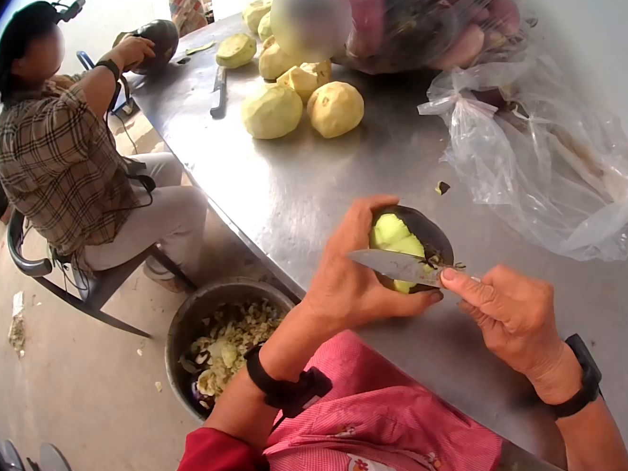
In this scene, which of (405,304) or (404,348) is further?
(404,348)

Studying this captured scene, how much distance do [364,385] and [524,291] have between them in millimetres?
338

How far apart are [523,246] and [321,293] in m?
0.278

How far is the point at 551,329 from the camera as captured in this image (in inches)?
7.21

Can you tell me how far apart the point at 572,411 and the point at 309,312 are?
0.281m

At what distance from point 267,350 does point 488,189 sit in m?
0.333

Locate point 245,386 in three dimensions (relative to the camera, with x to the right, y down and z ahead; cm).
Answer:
(-7.9, 15.2, 26.8)

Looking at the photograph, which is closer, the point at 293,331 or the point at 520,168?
the point at 293,331

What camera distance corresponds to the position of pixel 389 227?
24.2 centimetres

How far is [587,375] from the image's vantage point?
0.163 meters

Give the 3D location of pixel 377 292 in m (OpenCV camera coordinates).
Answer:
(0.053, 0.048, 0.243)

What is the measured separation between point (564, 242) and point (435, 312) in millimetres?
206

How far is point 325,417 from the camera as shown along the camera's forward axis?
38.9 centimetres

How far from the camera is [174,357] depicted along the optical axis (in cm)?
94.6

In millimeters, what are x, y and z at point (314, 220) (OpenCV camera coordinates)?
(0, -18, 364)

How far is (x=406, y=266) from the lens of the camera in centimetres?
22.6

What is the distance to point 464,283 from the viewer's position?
21.0 centimetres

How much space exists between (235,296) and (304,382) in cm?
82.9

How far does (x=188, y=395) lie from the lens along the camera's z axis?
891 mm

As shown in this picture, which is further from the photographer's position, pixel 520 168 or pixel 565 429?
pixel 520 168

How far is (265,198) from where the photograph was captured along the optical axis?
15.18 inches
